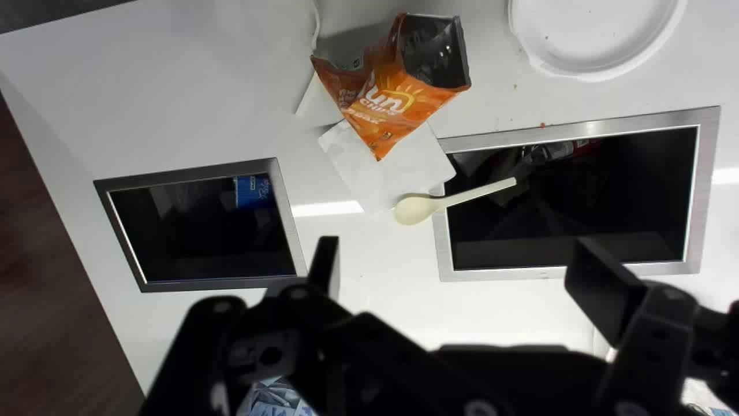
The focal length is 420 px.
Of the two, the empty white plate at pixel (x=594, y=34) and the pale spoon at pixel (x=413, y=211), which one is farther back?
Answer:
That would be the pale spoon.
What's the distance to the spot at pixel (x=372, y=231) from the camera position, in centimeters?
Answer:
Roughly 53.9cm from the viewpoint.
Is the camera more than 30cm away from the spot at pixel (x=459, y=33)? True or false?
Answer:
true
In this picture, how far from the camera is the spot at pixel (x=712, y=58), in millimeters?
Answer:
392mm from the camera.
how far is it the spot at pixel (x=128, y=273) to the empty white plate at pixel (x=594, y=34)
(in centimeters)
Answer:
It's about 70.5cm.
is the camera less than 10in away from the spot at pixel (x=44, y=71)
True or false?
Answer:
false
